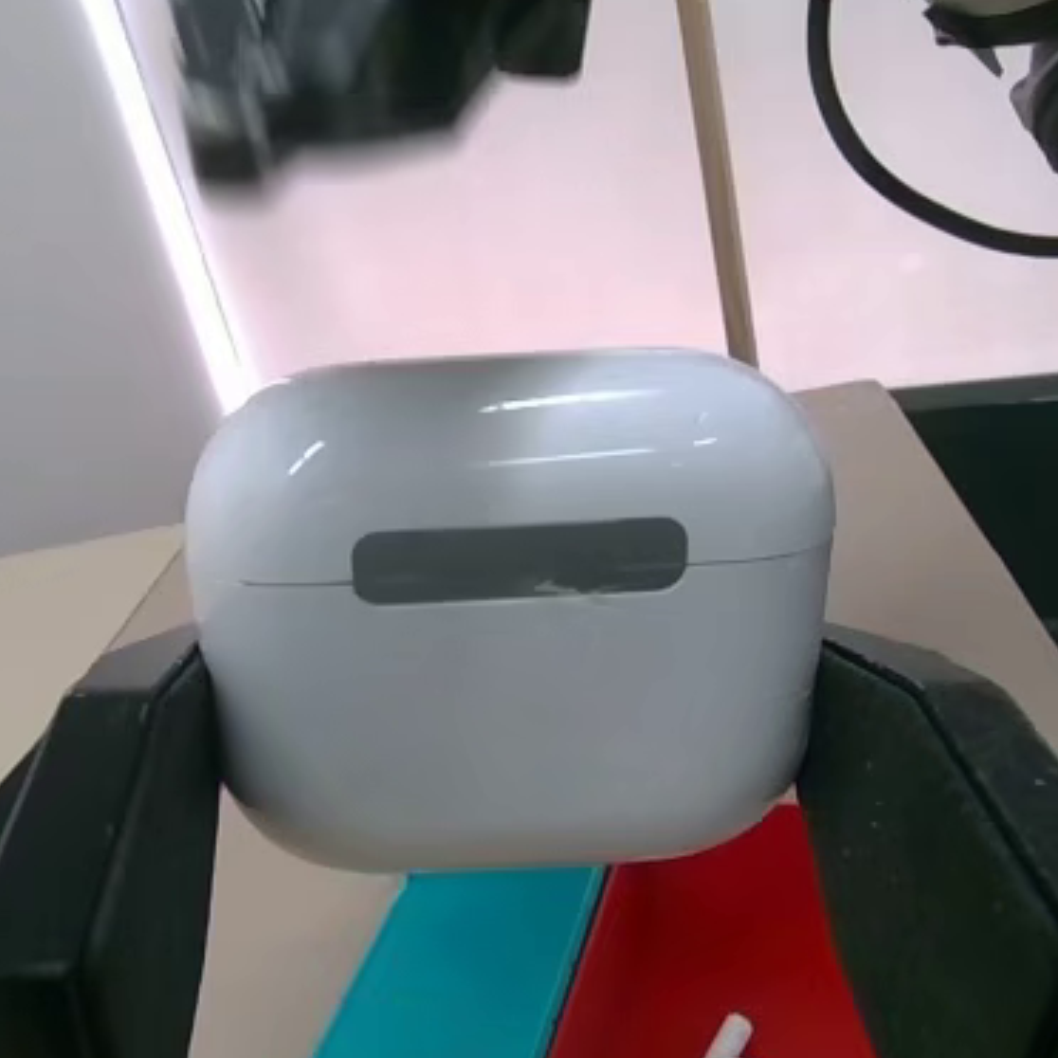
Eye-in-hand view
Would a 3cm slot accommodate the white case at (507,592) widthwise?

nope

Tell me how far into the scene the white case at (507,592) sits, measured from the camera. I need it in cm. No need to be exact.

9cm

